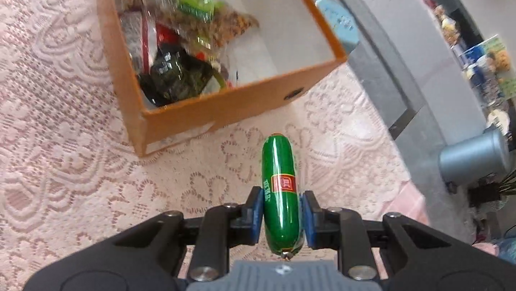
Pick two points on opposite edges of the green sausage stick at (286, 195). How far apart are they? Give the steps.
Real size ≈ 1.7 cm
Edge pixels: (265, 198), (298, 194)
Size in the image = √((298 − 265)² + (198 − 194)²) = 33 px
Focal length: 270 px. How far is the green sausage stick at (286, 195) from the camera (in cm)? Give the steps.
Distance from the camera = focal length × real size / size in the image = 270 × 1.7 / 33 = 13.9 cm
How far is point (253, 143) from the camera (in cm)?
31.5
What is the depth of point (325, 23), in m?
0.278
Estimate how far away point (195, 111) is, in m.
0.190
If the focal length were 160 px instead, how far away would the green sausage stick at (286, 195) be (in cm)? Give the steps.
Distance from the camera = focal length × real size / size in the image = 160 × 1.7 / 33 = 8.2 cm
